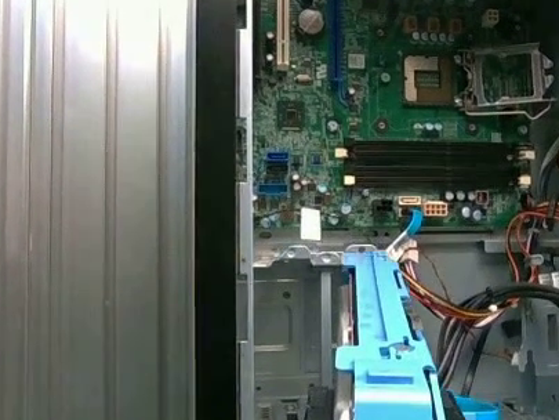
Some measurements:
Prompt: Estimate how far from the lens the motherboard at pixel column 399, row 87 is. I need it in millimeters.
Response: Roughly 426mm.

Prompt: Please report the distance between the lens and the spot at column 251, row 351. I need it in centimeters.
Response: I'd say 26.8cm.

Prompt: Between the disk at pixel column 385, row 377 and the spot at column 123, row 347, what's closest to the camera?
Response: The disk at pixel column 385, row 377 sits closer.

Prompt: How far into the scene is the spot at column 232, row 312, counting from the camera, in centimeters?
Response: Approximately 26.1cm.

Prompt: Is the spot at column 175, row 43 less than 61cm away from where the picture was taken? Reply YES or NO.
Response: YES

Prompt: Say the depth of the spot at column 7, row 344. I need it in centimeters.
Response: It's roughly 43.0cm from the lens.

